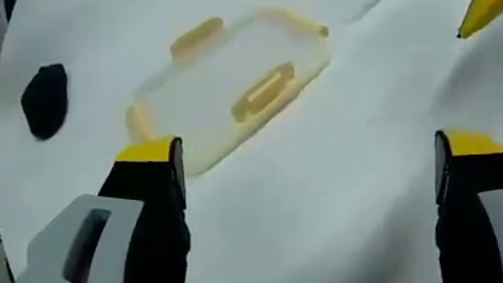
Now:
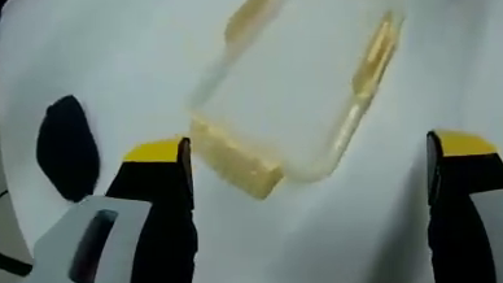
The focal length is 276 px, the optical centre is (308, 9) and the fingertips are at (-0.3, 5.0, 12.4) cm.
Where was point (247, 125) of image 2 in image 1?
[164, 122]
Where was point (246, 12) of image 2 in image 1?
[192, 37]
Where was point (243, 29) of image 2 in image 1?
[190, 49]
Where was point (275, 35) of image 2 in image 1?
[212, 61]
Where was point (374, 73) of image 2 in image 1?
[259, 110]
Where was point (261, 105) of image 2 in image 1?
[179, 111]
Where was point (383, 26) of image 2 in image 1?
[274, 76]
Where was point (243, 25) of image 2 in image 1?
[190, 46]
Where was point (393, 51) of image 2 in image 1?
[293, 99]
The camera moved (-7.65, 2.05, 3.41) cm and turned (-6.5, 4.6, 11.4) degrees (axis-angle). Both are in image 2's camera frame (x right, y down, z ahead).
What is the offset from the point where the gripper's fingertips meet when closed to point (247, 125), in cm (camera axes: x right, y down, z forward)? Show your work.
In image 1: (164, 122)
Lens distortion: too large to triangulate
Depth ≈ 16.0 cm
Right of the camera ≈ -3.9 cm
Down from the camera ≈ 7.3 cm
From the fingertips = (right, down, depth) - fingertips = (-3.9, 7.3, 16.0) - (-0.3, 5.0, 12.4) = (-3.6, 2.3, 3.6) cm
Between the fingers? no
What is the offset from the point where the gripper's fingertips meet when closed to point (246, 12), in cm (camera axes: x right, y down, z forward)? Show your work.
In image 1: (192, 37)
Lens distortion: too large to triangulate
Depth ≈ 19.5 cm
Right of the camera = (x - centre x) * depth / focal length = (246 - 308) * 19.5 / 276 = -4.4 cm
Down from the camera = (y - centre y) * depth / focal length = (12 - 9) * 19.5 / 276 = 0.2 cm
From the fingertips = (right, down, depth) - fingertips = (-4.4, 0.2, 19.5) - (-0.3, 5.0, 12.4) = (-4.1, -4.8, 7.1) cm
Between the fingers? no
